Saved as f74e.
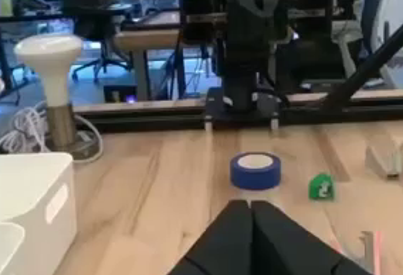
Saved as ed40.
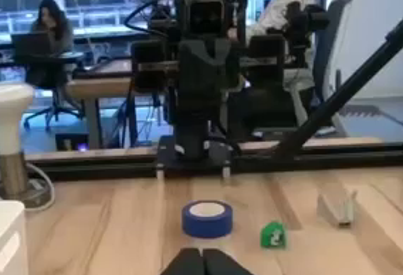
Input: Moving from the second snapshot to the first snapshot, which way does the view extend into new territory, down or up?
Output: down
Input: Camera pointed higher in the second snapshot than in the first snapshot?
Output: yes
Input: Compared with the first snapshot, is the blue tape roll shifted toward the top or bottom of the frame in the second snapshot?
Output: bottom
